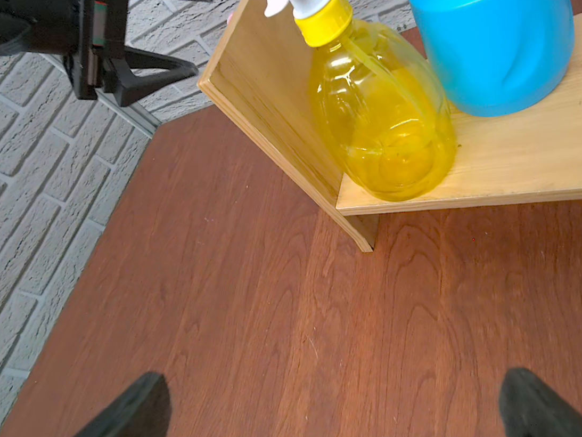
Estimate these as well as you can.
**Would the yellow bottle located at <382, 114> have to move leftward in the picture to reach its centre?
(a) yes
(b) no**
(a)

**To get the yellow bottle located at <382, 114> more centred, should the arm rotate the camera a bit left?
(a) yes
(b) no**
(b)

